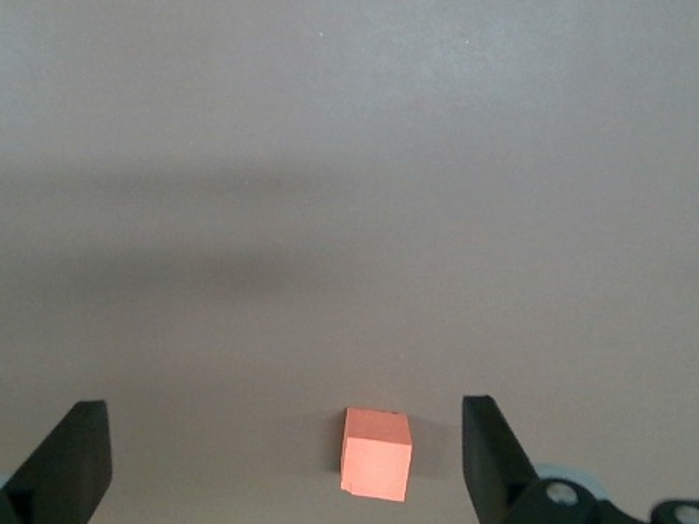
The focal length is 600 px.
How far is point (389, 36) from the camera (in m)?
0.56
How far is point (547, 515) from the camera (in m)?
0.10
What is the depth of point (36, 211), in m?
0.59
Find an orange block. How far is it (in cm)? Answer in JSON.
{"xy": [377, 448], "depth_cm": 56.4}
